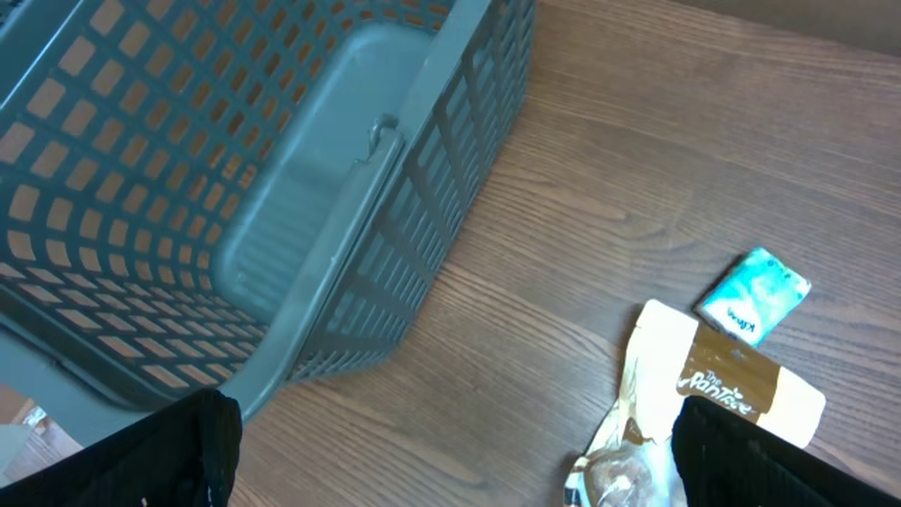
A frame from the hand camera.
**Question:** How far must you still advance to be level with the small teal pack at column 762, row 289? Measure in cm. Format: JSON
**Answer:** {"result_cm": 25.6}

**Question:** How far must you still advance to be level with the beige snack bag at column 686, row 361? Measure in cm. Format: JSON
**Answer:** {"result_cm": 21.5}

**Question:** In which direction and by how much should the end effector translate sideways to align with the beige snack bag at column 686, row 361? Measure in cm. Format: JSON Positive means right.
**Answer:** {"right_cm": 18.5}

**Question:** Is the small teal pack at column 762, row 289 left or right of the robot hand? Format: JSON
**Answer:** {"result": "right"}

